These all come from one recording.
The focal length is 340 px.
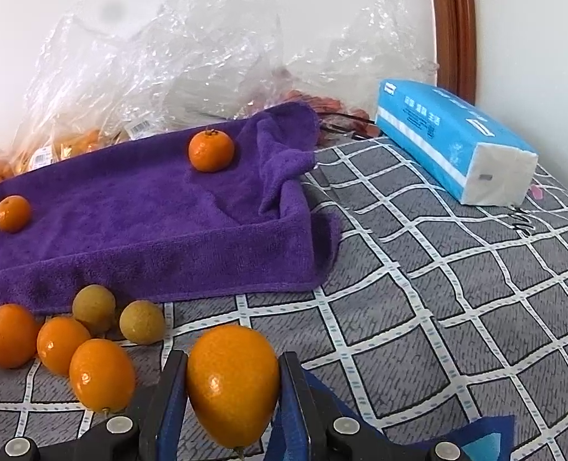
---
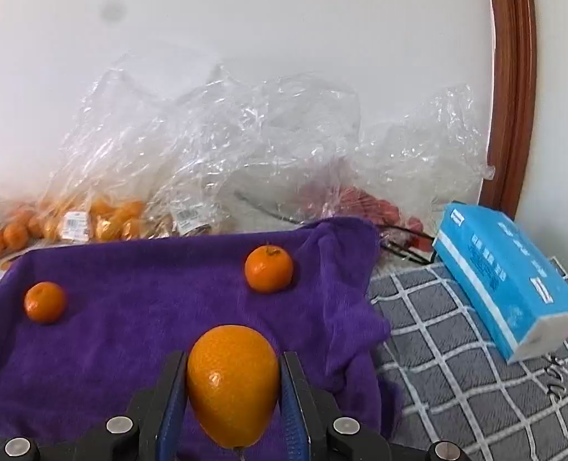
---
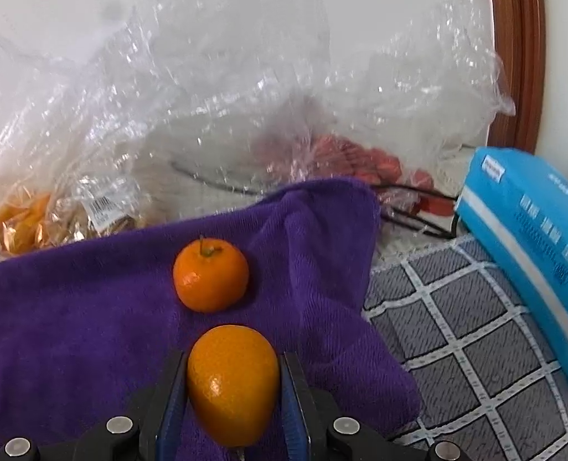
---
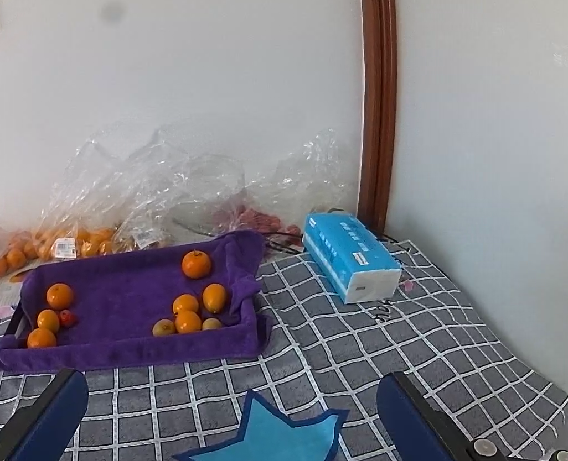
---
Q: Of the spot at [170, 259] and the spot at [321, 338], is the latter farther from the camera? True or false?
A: False
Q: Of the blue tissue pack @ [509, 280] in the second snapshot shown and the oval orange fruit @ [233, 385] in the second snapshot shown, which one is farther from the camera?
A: blue tissue pack
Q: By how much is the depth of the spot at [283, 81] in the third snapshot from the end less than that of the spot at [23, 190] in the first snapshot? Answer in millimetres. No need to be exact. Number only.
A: 65
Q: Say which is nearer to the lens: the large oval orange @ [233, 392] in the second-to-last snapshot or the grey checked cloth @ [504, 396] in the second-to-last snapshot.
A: large oval orange
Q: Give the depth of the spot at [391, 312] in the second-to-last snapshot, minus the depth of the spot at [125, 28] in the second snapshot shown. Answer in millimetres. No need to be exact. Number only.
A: -184
